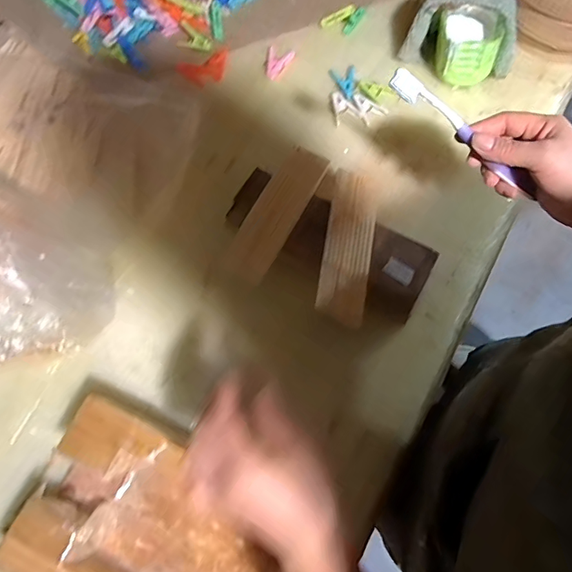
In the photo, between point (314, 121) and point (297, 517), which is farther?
point (314, 121)

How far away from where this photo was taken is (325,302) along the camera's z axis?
1.650 feet

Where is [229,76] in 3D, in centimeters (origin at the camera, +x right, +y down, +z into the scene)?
(-8.0, -31.6, 68.8)

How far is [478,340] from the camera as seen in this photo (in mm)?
1292

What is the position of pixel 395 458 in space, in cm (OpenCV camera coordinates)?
(12.4, 18.9, 51.0)

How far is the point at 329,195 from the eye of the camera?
1.785ft

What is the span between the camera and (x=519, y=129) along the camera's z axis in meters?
0.370

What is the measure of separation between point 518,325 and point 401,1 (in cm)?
98.1

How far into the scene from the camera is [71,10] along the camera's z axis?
723mm

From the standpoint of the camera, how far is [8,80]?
2.106 feet

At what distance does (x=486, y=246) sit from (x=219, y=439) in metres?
0.398

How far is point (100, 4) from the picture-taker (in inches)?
27.96

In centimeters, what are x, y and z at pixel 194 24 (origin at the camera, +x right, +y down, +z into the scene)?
(-14.1, -42.1, 73.7)

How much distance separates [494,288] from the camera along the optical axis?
1.309m

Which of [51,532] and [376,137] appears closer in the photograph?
[51,532]

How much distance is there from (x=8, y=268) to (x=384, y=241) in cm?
41.9

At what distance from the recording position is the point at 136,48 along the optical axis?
0.726m

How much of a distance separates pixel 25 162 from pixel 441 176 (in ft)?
1.839

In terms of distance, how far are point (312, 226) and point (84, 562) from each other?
40.5 cm

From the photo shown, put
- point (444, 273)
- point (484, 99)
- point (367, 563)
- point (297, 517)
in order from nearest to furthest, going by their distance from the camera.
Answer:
point (297, 517), point (444, 273), point (484, 99), point (367, 563)

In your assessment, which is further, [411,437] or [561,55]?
[561,55]

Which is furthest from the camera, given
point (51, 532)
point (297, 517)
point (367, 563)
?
point (367, 563)

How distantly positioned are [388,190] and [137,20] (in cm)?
47.2
